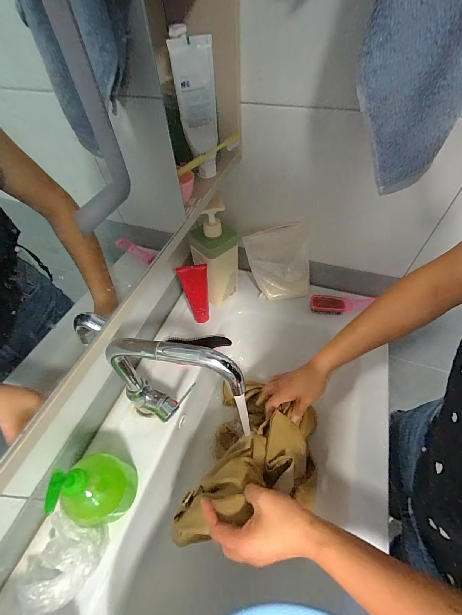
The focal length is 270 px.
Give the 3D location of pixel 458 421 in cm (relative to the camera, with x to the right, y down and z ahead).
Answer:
(23.0, 11.5, 27.5)

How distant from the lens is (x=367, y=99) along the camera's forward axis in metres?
0.31

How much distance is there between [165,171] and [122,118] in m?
0.14

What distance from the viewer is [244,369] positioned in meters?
0.67

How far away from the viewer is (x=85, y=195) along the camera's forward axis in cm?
82.9

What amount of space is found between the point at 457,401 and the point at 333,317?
349 mm

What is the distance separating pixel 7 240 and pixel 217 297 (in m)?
0.40

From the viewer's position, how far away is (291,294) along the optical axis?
0.65m

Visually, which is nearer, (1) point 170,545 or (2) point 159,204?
(1) point 170,545

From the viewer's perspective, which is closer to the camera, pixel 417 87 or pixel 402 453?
pixel 417 87

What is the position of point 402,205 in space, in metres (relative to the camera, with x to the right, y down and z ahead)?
(0.300, -0.179, 0.476)

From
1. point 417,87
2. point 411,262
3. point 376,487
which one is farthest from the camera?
point 411,262

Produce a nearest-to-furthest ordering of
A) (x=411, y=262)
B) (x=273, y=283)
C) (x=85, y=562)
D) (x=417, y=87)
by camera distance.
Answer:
(x=417, y=87)
(x=85, y=562)
(x=411, y=262)
(x=273, y=283)

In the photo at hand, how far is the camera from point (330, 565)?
277 mm

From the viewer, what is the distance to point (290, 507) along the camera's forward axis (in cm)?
32.3

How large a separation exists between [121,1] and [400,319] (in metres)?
0.51

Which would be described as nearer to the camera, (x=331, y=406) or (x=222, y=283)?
(x=331, y=406)

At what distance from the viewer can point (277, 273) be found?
630 millimetres

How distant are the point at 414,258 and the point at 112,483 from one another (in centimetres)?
64.3

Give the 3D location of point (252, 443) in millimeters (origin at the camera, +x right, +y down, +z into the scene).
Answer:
(35, 221, 444)

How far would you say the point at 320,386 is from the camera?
45.8cm

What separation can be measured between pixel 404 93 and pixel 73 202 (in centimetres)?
56.5

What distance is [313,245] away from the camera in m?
0.58
